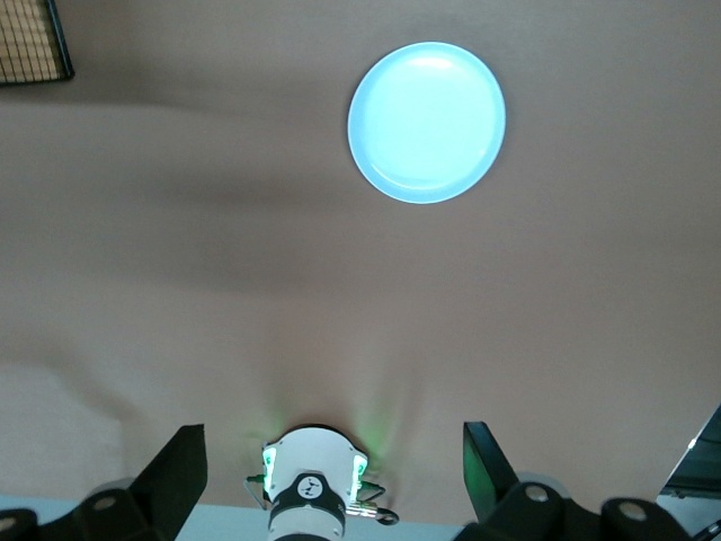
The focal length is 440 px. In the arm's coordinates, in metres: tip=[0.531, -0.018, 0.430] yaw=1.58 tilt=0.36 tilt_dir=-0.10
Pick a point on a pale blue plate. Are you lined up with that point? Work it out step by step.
Pale blue plate: at (426, 117)
Spot straight below the gripper: (363, 165)
Gap right in the picture ≈ 0.076 m
Gap up in the picture ≈ 0.056 m
Picture right, in the arm's axes = (cos(yaw), sin(yaw)) = (cos(1.58), sin(1.58)) = (-0.009, 1.000)
Picture up, in the arm's axes = (-sin(yaw), cos(yaw)) = (-1.000, -0.009)
Move = gap right × picture right + gap up × picture up = 0.076 × (-0.009, 1.000) + 0.056 × (-1.000, -0.009) = (-0.057, 0.075) m
Goal = tip + move = (0.531, -0.018) + (-0.057, 0.075) = (0.474, 0.057) m
Length of the move = √((-0.057)² + 0.075²) = 0.094 m
Lined up (within 0.02 m)? 0.094 ≥ 0.02, so no
